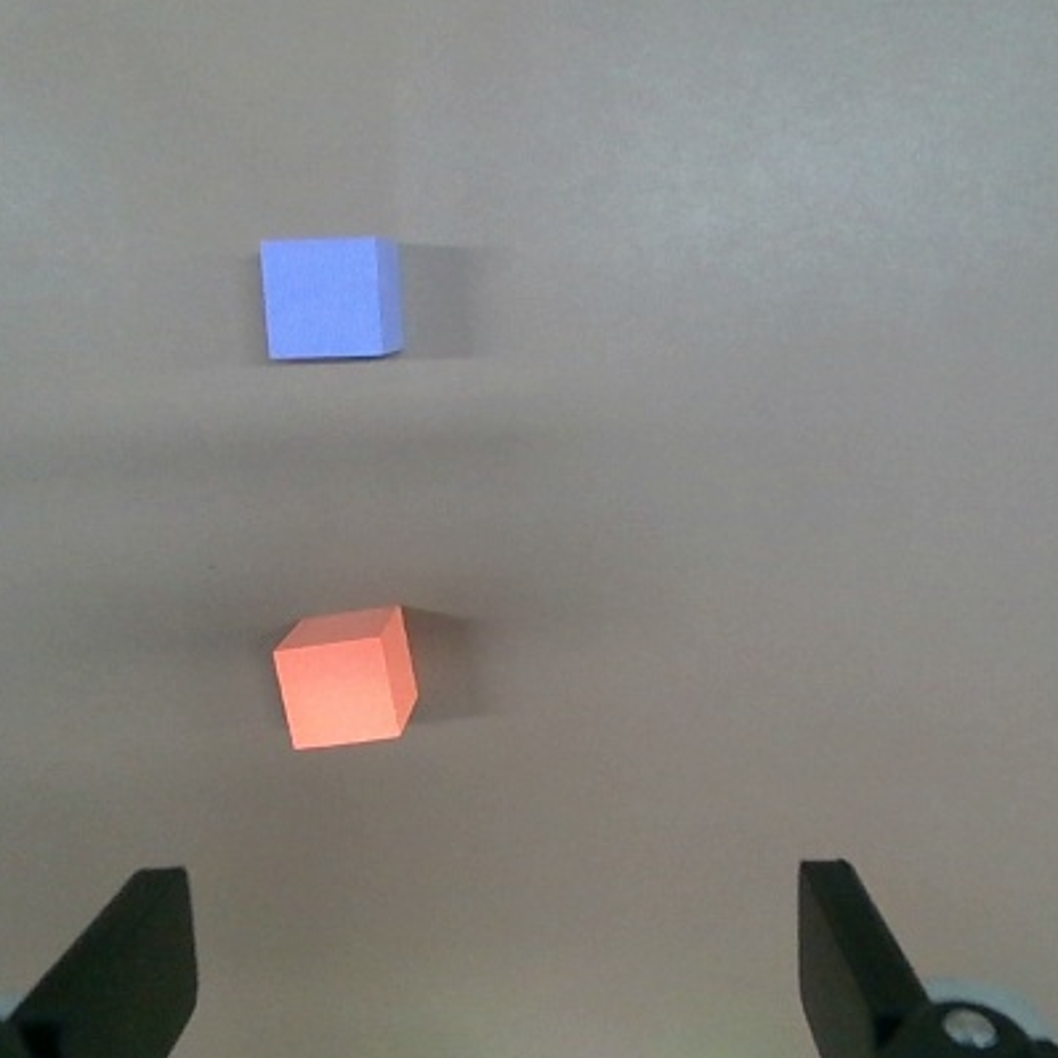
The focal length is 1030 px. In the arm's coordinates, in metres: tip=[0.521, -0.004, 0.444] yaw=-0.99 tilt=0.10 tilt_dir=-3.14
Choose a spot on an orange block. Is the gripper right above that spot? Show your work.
Orange block: at (341, 663)
Going straight down, the gripper lands at: (581, 456)
Gap right in the picture ≈ -0.132 m
Gap up in the picture ≈ -0.106 m
Picture right, in the arm's axes = (cos(yaw), sin(yaw)) = (cos(-0.99), sin(-0.99)) = (0.549, -0.836)
Picture up, in the arm's axes = (-sin(yaw), cos(yaw)) = (0.836, 0.549)
Move = gap right · picture right + gap up · picture up = -0.132 · (0.549, -0.836) + (-0.106) · (0.836, 0.549) = (-0.161, 0.052) m
New position = tip + move = (0.521, -0.004) + (-0.161, 0.052) = (0.360, 0.048) m
Length of the move = √((-0.161)² + 0.052²) = 0.169 m
Lined up (within 0.02 m)? 0.169 ≥ 0.02, so no
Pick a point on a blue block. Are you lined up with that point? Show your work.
Blue block: at (330, 288)
Going straight down, the gripper lands at: (581, 456)
Gap right in the picture ≈ -0.124 m
Gap up in the picture ≈ 0.097 m
Picture right, in the arm's axes = (cos(yaw), sin(yaw)) = (cos(-0.99), sin(-0.99)) = (0.549, -0.836)
Picture up, in the arm's axes = (-sin(yaw), cos(yaw)) = (0.836, 0.549)
Move = gap right · picture right + gap up · picture up = -0.124 · (0.549, -0.836) + 0.097 · (0.836, 0.549) = (0.013, 0.157) m
New position = tip + move = (0.521, -0.004) + (0.013, 0.157) = (0.534, 0.153) m
Length of the move = √(0.013² + 0.157²) = 0.158 m
Lined up (within 0.02 m)? 0.158 ≥ 0.02, so no
